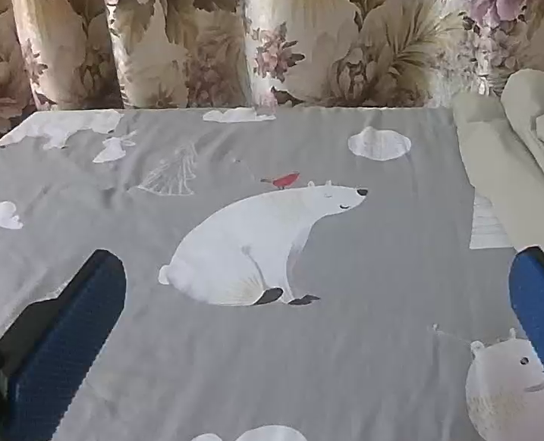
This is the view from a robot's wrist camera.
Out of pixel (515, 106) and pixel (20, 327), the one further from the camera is pixel (515, 106).
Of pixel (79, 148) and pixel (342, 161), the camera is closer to pixel (342, 161).
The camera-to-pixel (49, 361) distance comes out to 3 inches.
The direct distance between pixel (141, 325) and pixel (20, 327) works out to 8 inches.
